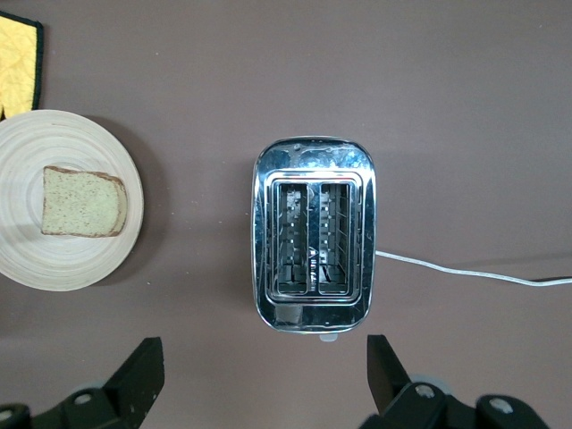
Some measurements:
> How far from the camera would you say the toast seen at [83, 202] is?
584 millimeters
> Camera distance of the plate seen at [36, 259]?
601 millimeters
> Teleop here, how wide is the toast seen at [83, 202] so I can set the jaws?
146 millimeters
